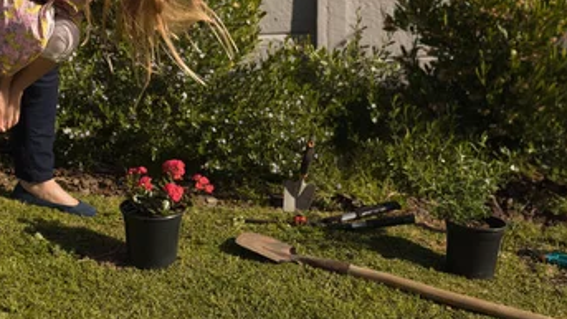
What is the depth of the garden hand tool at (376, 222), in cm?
366.0
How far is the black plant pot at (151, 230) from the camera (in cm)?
320.9
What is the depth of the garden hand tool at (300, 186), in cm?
395.1
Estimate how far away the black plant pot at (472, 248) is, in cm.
332.6
